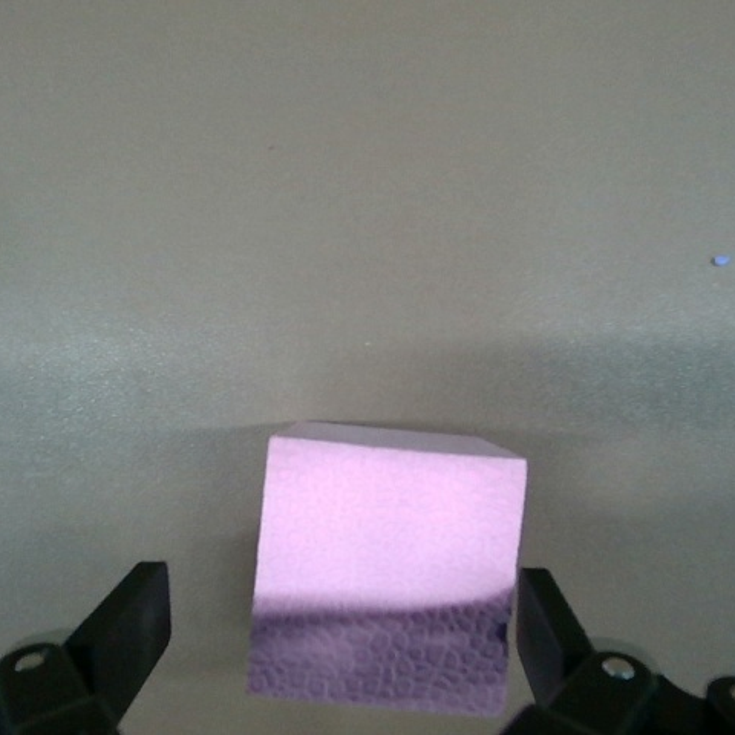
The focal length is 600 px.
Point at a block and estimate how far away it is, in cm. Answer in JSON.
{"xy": [388, 547], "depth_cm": 13.6}
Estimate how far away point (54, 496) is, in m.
0.197
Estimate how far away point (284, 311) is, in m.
0.198
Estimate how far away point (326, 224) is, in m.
0.199
